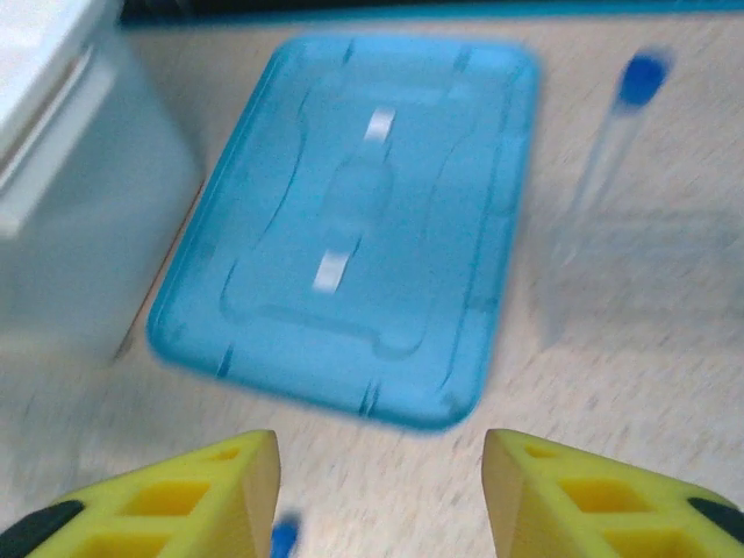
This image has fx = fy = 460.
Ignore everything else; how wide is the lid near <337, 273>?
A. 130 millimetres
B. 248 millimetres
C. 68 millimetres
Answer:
B. 248 millimetres
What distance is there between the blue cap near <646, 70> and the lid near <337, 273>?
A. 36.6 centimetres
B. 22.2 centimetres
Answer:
B. 22.2 centimetres
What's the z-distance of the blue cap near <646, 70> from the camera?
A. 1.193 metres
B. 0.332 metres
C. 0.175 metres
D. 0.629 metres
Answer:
C. 0.175 metres
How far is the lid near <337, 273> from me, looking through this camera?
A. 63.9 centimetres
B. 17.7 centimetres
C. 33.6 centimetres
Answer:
C. 33.6 centimetres
